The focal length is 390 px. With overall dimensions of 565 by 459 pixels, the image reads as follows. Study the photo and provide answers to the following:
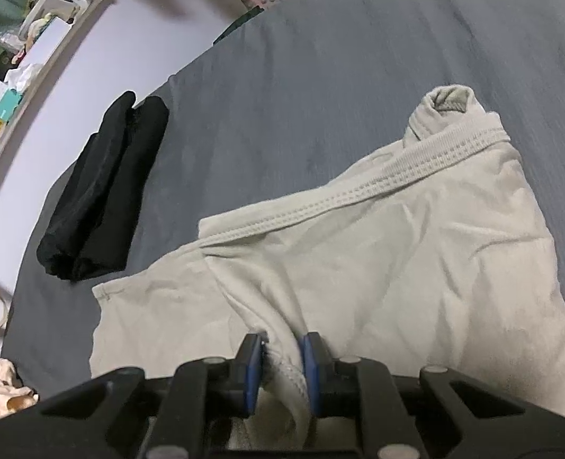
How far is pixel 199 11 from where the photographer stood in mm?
1313

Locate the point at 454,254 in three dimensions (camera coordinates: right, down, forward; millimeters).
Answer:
(59, 8, 125)

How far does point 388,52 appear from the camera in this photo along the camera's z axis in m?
0.230

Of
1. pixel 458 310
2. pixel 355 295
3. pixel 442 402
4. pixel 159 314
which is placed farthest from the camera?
pixel 159 314

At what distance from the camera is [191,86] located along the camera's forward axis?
40.8 centimetres

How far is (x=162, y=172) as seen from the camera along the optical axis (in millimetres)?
363

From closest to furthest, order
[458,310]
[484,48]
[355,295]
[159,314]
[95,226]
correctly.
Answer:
[458,310], [355,295], [484,48], [159,314], [95,226]

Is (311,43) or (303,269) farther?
(311,43)

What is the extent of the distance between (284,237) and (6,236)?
2.389 ft

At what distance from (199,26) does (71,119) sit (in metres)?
0.713

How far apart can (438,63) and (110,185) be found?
0.319 meters

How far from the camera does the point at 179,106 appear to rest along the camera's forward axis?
404 millimetres

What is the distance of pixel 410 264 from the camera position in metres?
0.130

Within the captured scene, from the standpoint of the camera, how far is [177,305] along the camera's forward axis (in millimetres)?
242

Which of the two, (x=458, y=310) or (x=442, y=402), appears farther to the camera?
(x=458, y=310)

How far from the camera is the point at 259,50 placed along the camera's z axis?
34.2cm

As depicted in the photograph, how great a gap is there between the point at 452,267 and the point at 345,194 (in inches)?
1.86

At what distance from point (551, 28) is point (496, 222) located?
5.26 inches

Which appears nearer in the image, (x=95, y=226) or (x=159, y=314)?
(x=159, y=314)

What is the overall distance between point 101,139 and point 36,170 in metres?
0.448

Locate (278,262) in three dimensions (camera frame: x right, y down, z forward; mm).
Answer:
(-1, 13, 156)

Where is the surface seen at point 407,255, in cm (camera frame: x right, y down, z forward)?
(4.3, 0.9, 13.2)

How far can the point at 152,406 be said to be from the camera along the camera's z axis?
81mm
